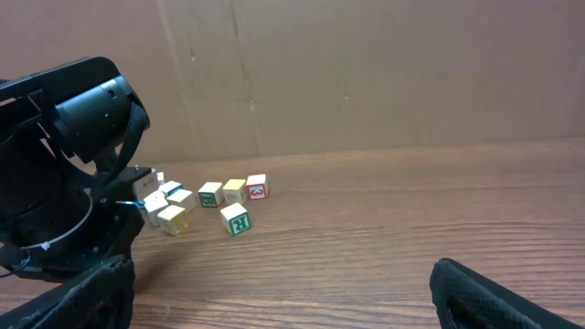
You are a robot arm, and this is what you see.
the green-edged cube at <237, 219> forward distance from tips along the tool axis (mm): 265
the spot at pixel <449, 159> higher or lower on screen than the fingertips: higher
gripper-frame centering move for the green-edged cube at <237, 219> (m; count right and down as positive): [-0.07, 0.17]
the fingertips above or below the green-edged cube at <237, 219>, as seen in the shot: below
